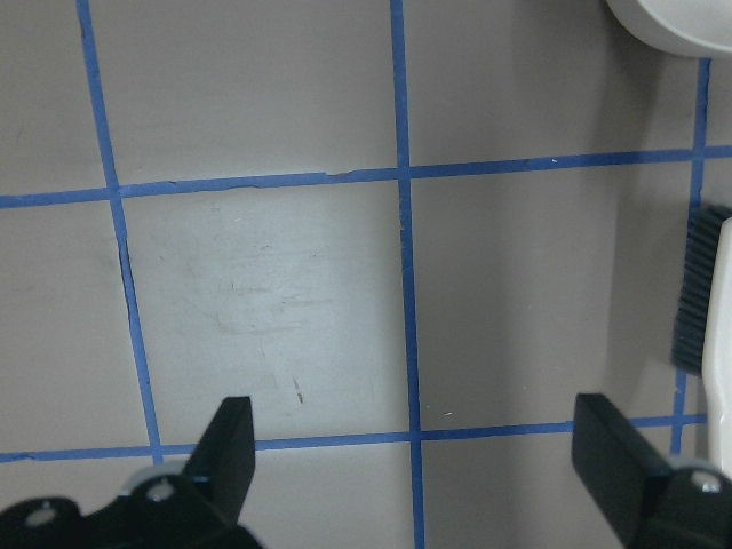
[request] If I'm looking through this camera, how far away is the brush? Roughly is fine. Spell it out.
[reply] forty-one centimetres
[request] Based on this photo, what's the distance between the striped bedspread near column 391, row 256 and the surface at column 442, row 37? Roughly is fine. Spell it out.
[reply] not found
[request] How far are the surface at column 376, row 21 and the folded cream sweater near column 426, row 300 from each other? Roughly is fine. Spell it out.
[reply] not in frame
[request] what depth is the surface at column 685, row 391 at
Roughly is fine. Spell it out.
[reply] forty-eight centimetres
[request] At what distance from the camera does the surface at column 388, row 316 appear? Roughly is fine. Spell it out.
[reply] forty-six centimetres
